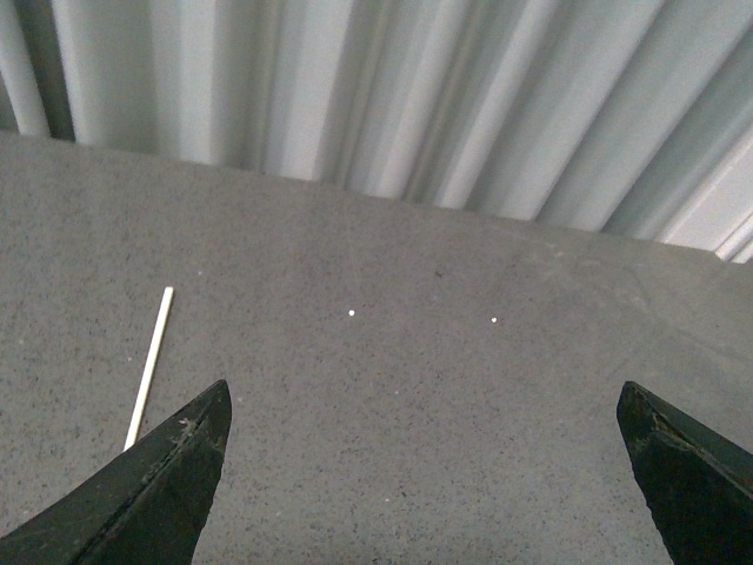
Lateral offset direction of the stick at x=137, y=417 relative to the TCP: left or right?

left

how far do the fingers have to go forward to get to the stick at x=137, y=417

about 165 mm

